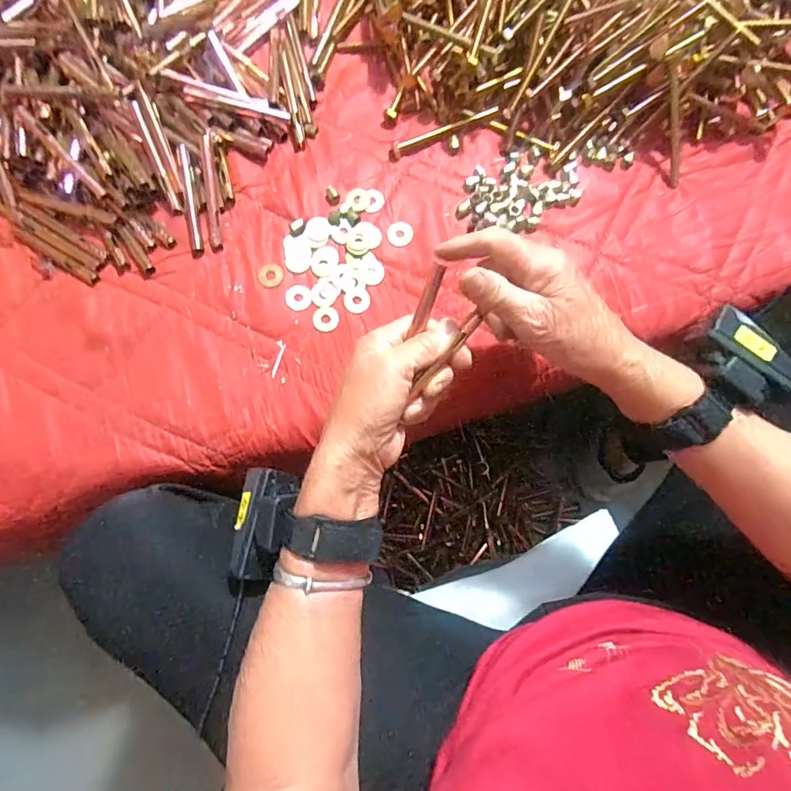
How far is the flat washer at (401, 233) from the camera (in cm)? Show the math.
Edges: (386, 234), (414, 234)
True span ≈ 2.4 cm
Span in the image = 414 - 386 = 28 px
Focal length ≈ 470 px
Distance from the camera = focal length · true span / span in the image = 470 · 2.4 / 28 = 40.3 cm
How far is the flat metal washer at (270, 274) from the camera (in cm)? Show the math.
Edges: (257, 276), (284, 276)
True span ≈ 2.3 cm
Span in the image = 284 - 257 = 27 px
Distance from the camera = focal length · true span / span in the image = 470 · 2.3 / 27 = 40.0 cm
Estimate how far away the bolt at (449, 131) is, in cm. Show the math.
Edges: (390, 153), (499, 113)
True span ≈ 10.6 cm
Span in the image = √((499 - 390)² + (153 - 113)²) = 116 px
Distance from the camera = focal length · true span / span in the image = 470 · 10.6 / 116 = 42.9 cm
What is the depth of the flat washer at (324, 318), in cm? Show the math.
Edges: (312, 319), (339, 319)
True span ≈ 2.3 cm
Span in the image = 339 - 312 = 27 px
Distance from the camera = focal length · true span / span in the image = 470 · 2.3 / 27 = 40.0 cm
